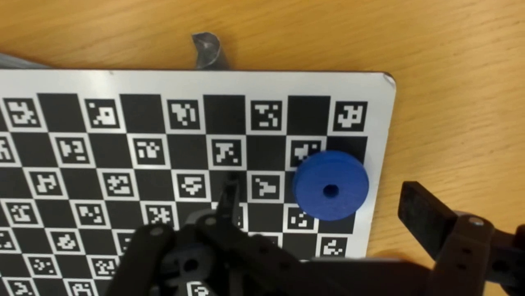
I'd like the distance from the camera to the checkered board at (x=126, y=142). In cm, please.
15.3 centimetres
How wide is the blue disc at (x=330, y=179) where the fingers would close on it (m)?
0.037 metres
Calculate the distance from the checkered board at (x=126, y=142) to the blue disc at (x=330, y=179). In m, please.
0.104 metres
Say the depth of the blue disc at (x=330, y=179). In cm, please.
14.7 centimetres
